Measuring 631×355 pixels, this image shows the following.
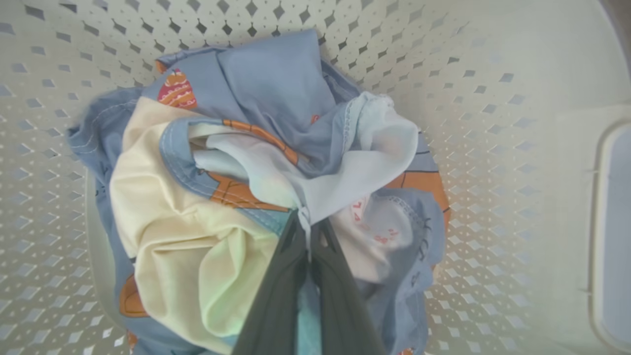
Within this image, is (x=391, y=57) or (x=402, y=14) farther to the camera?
(x=391, y=57)

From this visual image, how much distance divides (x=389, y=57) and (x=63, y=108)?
0.176 metres

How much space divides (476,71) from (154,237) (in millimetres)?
176

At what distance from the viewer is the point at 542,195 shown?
116 millimetres

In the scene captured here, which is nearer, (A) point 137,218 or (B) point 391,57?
(A) point 137,218

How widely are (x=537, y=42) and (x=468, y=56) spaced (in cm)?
2.8

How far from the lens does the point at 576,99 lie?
0.098 m

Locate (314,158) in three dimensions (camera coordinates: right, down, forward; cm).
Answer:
(0.0, -0.8, 12.6)

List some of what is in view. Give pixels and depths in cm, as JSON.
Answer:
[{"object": "clothes", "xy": [276, 98], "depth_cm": 11.9}, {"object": "basket", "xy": [493, 74], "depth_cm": 12.1}]

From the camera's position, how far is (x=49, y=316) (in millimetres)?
111

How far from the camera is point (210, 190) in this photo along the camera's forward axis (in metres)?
0.107

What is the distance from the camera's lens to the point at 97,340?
12.7 centimetres

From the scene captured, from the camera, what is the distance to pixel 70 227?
13.1 cm

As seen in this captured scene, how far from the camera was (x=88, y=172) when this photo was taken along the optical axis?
14.2 cm

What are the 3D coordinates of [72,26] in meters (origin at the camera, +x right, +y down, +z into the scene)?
(-0.102, -0.062, 0.097)

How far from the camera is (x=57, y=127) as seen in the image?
0.122 m

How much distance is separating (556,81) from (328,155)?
4.17 inches
